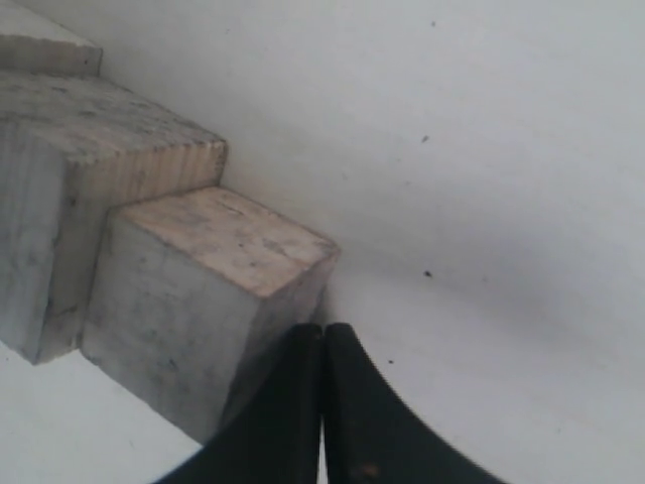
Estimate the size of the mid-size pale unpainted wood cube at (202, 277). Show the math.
Real size ≈ 5.2 cm
Edges: (123, 383), (257, 204)
Size in the image = √((257 − 123)² + (383 − 204)²) = 224 px
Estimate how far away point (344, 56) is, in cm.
11.5
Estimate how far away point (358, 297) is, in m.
0.13
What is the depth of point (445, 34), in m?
0.10
